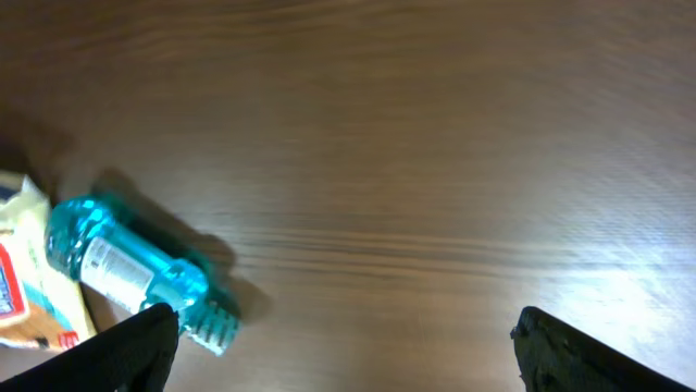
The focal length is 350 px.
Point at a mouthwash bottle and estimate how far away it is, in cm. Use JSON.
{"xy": [98, 252], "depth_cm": 27.7}
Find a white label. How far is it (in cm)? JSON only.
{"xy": [114, 273], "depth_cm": 27.9}
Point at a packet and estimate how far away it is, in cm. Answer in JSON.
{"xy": [45, 316], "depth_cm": 33.7}
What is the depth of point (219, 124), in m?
0.24
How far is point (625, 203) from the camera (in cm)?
20.0
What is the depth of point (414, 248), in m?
0.24
